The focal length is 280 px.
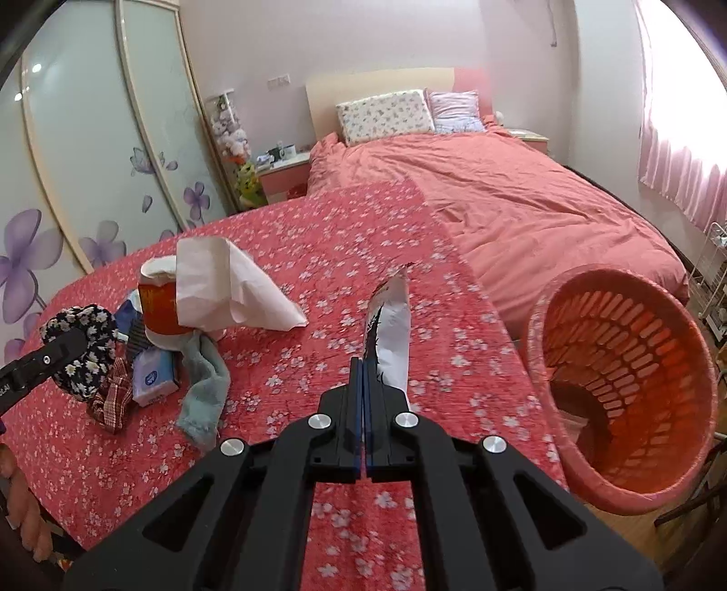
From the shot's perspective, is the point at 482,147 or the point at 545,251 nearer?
the point at 545,251

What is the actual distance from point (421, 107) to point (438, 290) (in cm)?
198.8

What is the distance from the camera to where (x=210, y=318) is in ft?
0.663

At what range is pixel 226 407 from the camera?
189mm

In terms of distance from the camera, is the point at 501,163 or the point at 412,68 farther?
the point at 412,68

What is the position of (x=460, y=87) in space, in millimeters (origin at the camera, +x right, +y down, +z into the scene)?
(751, -1644, 1661)

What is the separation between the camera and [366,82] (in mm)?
1627

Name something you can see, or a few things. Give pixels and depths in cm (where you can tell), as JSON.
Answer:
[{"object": "orange mesh basket", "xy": [627, 387]}, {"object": "grey-green sock", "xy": [205, 391], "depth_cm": 17.2}, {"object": "white tissue", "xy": [227, 291], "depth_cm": 19.8}, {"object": "orange paper cup", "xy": [157, 309], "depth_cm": 19.8}, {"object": "blue tissue pack", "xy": [152, 378], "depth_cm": 19.3}, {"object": "snack wrapper", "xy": [391, 332], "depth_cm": 11.8}]

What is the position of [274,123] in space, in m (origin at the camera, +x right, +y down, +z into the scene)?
(-0.709, -1.357, 1.817)

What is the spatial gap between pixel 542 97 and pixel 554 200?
197.9 cm

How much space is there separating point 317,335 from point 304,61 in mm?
2240

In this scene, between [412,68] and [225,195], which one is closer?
[412,68]

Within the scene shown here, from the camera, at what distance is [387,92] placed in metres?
1.675

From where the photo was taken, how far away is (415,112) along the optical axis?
166.7 centimetres

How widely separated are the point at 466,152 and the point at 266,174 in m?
1.346

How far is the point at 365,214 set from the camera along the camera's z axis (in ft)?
1.247

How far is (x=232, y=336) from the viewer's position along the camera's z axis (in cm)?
24.5

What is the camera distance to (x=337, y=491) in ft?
0.453
